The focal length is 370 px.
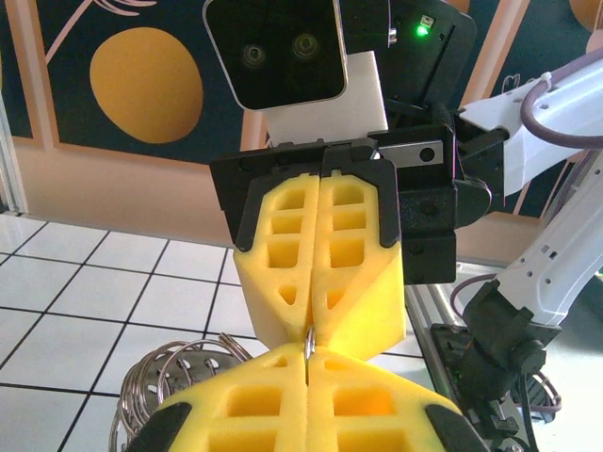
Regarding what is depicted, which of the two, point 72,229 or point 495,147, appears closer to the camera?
point 495,147

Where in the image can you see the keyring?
[310,344]

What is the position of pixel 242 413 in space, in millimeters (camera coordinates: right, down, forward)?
(-11, 37, 73)

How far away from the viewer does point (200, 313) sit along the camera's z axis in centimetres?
51.1

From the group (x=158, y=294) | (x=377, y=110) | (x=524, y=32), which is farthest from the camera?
(x=524, y=32)

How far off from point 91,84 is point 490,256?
80.5 centimetres

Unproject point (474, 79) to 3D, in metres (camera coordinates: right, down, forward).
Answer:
(0.280, -0.238, 0.593)

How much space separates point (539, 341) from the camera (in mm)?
392

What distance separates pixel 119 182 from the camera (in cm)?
67.4

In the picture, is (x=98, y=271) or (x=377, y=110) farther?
(x=98, y=271)

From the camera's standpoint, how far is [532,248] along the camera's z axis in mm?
396

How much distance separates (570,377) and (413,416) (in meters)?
0.638

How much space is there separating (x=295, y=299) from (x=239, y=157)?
0.078 meters

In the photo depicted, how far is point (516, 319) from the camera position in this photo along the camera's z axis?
0.390 meters

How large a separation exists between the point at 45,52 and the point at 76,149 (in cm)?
15.4

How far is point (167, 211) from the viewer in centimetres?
70.6

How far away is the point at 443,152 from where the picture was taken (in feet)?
0.500

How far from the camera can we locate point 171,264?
585 millimetres
